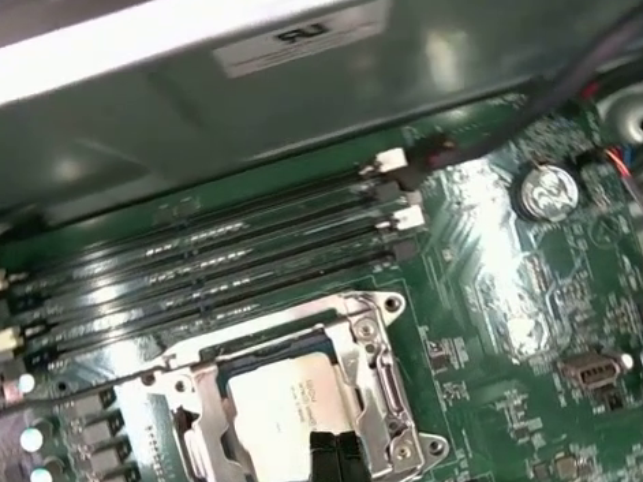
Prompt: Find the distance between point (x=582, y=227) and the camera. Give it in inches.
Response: Point (x=582, y=227) sits 8.0 inches from the camera.

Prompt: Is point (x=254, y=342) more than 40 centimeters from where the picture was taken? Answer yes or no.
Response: no

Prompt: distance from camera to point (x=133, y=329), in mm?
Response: The camera sees point (x=133, y=329) at a depth of 198 millimeters.

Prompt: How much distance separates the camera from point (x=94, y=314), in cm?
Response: Point (x=94, y=314) appears at a camera distance of 19.7 centimeters.

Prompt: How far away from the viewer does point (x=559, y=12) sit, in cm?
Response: From the viewpoint of this photo, point (x=559, y=12) is 12.4 centimeters away.

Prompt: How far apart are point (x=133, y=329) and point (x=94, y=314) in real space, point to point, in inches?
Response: Going straight from point (x=133, y=329) to point (x=94, y=314) covers 0.6 inches.

